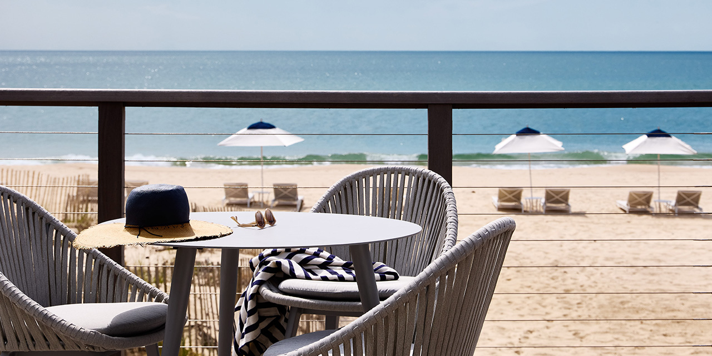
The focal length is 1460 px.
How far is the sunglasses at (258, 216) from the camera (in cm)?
438.6
